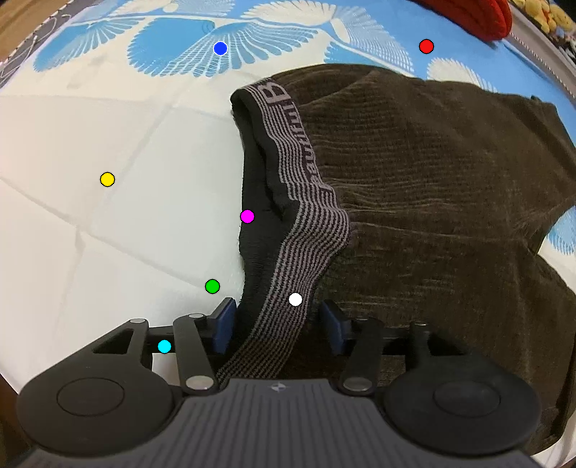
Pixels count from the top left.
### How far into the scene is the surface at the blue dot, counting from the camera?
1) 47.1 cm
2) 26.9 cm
2

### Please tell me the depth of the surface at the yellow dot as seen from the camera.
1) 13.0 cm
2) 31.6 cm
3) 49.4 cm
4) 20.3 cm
4

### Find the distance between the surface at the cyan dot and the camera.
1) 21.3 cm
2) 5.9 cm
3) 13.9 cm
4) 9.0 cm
4

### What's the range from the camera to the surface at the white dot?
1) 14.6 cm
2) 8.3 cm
1

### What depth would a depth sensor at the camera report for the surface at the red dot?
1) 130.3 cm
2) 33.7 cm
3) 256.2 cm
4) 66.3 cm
2

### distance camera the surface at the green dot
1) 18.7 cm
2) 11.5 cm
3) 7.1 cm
1

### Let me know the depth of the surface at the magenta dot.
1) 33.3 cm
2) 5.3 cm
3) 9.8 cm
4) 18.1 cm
4

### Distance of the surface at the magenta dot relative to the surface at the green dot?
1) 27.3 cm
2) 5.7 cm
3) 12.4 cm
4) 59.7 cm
2

